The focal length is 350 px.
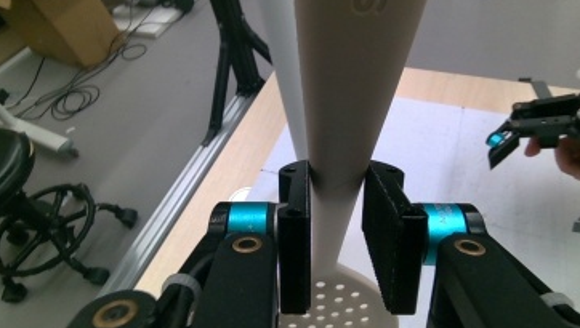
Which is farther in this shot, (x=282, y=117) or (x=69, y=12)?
(x=69, y=12)

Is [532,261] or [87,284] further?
[87,284]

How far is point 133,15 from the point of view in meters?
2.144

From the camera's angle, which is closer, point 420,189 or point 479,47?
point 420,189

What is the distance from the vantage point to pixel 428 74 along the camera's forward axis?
0.600 meters

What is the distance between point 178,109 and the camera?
162.0 centimetres

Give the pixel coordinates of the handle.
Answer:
[342, 93]

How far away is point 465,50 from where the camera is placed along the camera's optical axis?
1.596 meters

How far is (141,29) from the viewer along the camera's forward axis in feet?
6.683

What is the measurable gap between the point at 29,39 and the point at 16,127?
2.278 feet

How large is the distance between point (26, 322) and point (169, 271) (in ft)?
3.299

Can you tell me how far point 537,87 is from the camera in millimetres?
543

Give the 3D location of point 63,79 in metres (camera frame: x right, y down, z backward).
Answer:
(-1.208, -0.453, -1.910)

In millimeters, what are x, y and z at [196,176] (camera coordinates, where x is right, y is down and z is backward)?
(-357, 50, -1350)

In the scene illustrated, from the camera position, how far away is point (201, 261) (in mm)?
72

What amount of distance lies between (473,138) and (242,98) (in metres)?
1.234

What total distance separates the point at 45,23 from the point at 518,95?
2.020 m

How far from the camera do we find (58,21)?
5.635ft
